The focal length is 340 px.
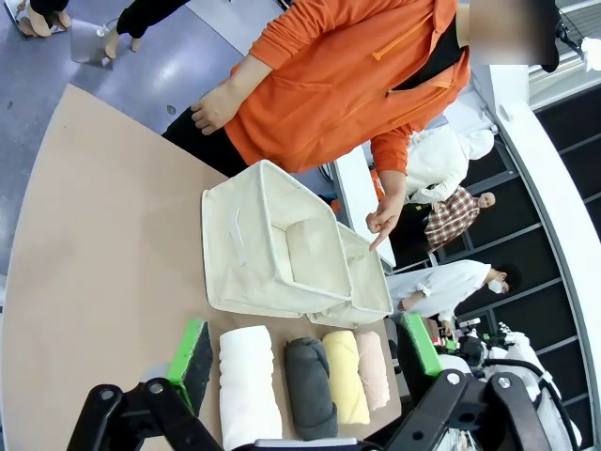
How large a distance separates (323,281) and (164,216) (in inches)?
14.54

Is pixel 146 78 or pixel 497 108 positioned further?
pixel 497 108

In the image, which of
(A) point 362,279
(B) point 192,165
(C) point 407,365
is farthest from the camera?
(A) point 362,279

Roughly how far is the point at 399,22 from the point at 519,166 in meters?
3.982

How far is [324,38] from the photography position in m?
0.575

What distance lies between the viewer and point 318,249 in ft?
2.465

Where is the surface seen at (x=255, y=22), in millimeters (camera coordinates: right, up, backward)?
(-402, 1920, -2703)

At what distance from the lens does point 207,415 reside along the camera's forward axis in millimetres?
418

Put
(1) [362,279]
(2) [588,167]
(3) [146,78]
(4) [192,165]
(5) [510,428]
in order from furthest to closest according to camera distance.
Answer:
(2) [588,167] > (3) [146,78] > (1) [362,279] > (4) [192,165] > (5) [510,428]

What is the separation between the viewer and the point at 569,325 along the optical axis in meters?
2.850

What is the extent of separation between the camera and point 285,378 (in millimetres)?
605

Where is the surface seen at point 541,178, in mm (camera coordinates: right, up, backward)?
(2859, 617, -3278)

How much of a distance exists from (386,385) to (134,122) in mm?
864

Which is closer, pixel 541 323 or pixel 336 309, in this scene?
pixel 336 309

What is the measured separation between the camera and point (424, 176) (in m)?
1.935

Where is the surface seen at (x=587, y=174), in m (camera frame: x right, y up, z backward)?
(3.391, 0.670, -2.928)

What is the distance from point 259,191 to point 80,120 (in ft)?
0.973

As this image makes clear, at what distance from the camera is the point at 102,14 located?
1456 millimetres

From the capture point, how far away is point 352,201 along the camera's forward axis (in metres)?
1.456

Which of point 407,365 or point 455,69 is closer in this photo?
point 407,365

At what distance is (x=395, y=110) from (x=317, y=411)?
615 millimetres

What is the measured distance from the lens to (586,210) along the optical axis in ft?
9.445

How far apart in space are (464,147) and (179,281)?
202.0 centimetres
